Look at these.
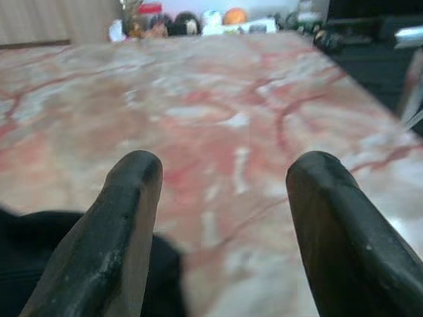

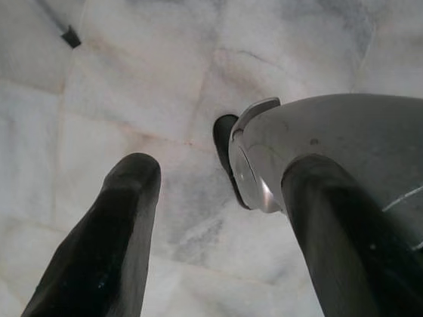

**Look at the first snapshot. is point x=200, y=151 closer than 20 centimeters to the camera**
no

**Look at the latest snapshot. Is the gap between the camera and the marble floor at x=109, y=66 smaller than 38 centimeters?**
no

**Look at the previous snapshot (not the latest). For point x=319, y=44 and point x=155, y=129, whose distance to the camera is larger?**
Point x=319, y=44.

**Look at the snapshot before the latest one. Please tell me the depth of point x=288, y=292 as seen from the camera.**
It's 19.1 centimeters away.

